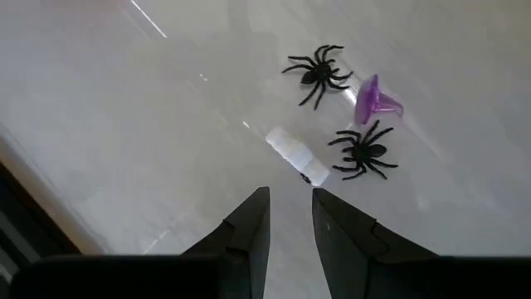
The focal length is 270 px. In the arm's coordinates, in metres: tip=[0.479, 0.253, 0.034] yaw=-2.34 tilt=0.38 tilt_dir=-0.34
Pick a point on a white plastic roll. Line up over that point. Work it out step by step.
White plastic roll: at (296, 155)
Where the gripper would land: (297, 189)
Offset right in the image: about 0.000 m
Offset up in the image: about 0.017 m
Image right, in the arm's axes = (cos(yaw), sin(yaw)) = (cos(-2.34), sin(-2.34)) = (-0.696, -0.718)
Image up, in the arm's axes = (-sin(yaw), cos(yaw)) = (0.718, -0.696)
Move = offset right * image right + offset up * image up = 0.000 * (-0.696, -0.718) + 0.017 * (0.718, -0.696) = (0.012, -0.012) m
New position = tip + move = (0.479, 0.253) + (0.012, -0.012) = (0.491, 0.241) m
Length of the move = sqrt(0.012^2 + (-0.012)^2) = 0.017 m
Lined up before moving (within 0.02 m)? 0.017 < 0.02, so yes
